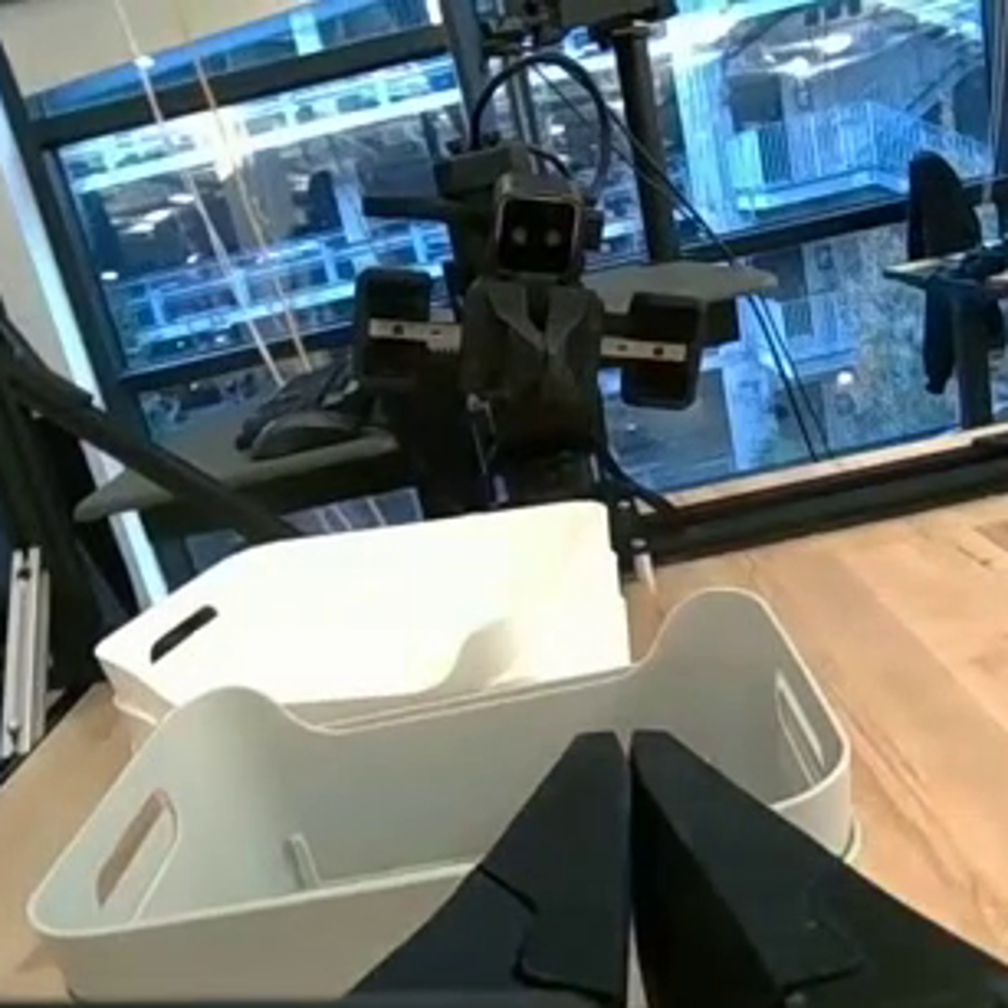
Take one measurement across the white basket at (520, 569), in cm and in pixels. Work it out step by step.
Actual size ≈ 21.0 cm
Opposite edges: (101, 665), (616, 579)
Size in the image = √((616 - 101)² + (665 - 579)²) = 522 px
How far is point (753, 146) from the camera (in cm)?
341.1
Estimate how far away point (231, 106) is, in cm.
348.4
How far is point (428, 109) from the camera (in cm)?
345.8
